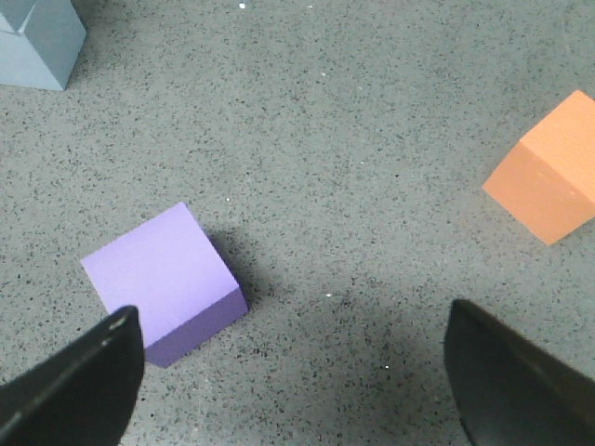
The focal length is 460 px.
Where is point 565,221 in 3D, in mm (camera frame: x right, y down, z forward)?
(167, 6, 284)

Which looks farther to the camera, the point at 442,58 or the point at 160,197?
the point at 442,58

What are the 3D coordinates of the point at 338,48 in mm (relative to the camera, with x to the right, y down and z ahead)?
(36, -135, 378)

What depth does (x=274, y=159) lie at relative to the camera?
335mm

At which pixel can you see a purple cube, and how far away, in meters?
(163, 279), 0.238 meters

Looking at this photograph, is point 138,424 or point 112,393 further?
point 138,424

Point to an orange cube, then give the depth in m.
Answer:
(548, 172), 0.271 m

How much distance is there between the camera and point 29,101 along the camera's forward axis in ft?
1.152

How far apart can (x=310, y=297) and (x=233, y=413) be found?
8.1 cm

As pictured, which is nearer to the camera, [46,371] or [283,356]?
[46,371]

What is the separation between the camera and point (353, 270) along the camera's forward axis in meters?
0.301

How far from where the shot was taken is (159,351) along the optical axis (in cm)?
24.0

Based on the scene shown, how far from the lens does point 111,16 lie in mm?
387

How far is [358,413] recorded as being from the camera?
0.877ft

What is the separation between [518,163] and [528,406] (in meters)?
0.235

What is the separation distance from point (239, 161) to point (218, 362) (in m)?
0.140

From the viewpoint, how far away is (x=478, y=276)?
30.1cm

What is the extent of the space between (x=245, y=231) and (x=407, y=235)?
0.110m

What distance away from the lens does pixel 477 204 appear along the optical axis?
322mm
